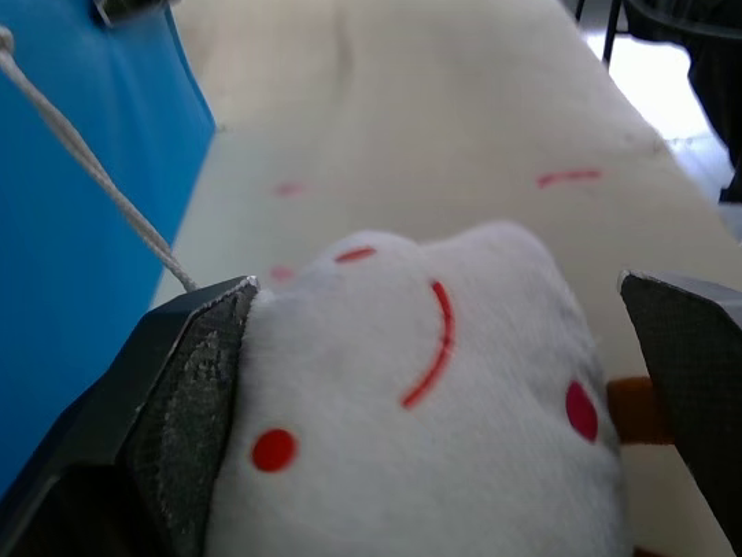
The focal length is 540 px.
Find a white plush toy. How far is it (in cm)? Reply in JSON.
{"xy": [421, 423], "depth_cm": 6.9}
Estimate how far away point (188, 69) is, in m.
0.183
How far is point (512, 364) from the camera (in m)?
0.076
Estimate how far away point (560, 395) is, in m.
0.073
